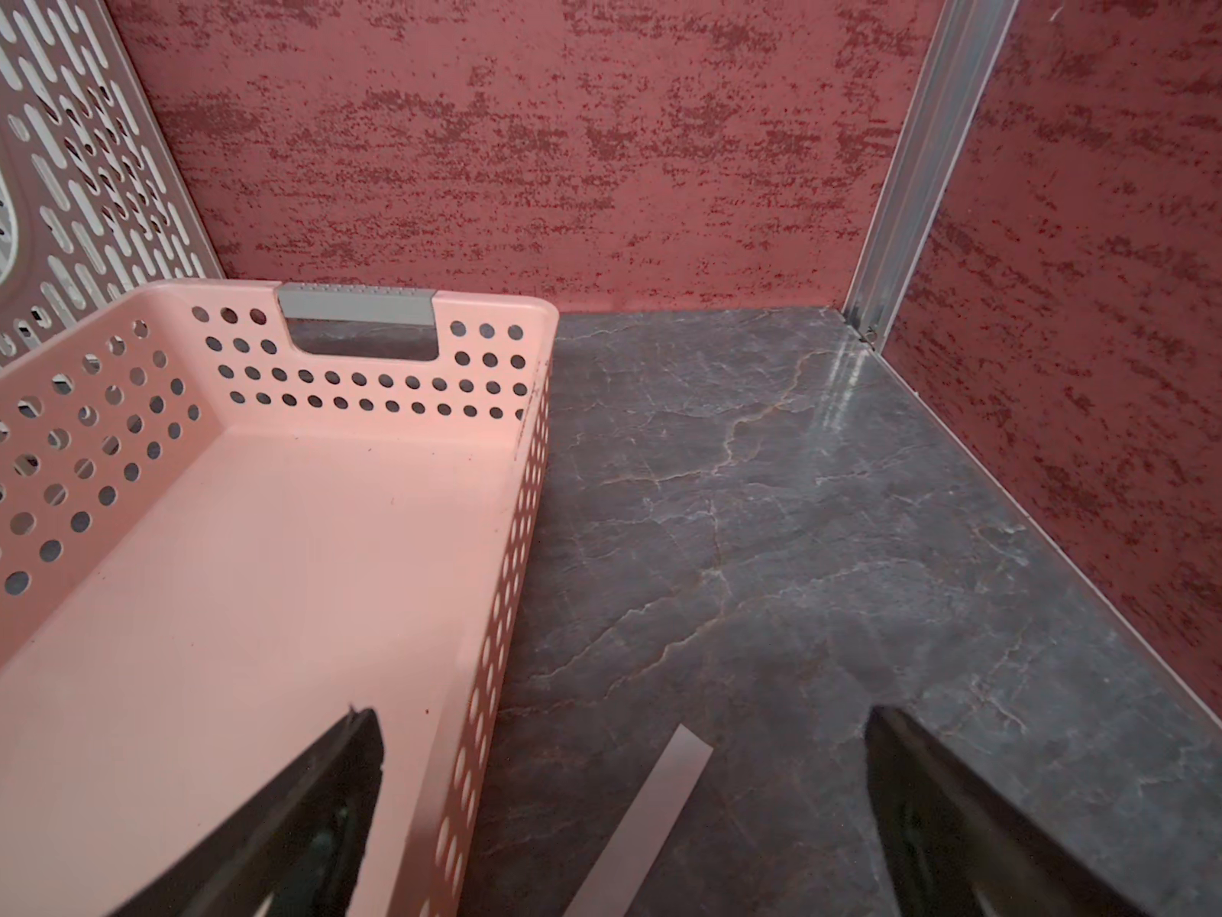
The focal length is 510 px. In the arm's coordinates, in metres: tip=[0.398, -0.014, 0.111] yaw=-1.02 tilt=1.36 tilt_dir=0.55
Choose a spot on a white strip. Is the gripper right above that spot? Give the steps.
White strip: pixel (652, 809)
Where the gripper would land: (626, 903)
Gap right in the picture ~ 0.009 m
Gap up in the picture ~ 0.024 m
Picture right, in the arm's axes = (cos(yaw), sin(yaw)) = (cos(-1.02), sin(-1.02)) = (0.523, -0.852)
Picture up, in the arm's axes = (-sin(yaw), cos(yaw)) = (0.852, 0.523)
Move = gap right * picture right + gap up * picture up = 0.009 * (0.523, -0.852) + 0.024 * (0.852, 0.523) = (0.025, 0.005) m
Target = tip + move = (0.398, -0.014) + (0.025, 0.005) = (0.423, -0.009) m
Length of the move = sqrt(0.025**2 + 0.005**2) = 0.025 m
Lined up (within 0.02 m)? 0.025 >= 0.02, so no
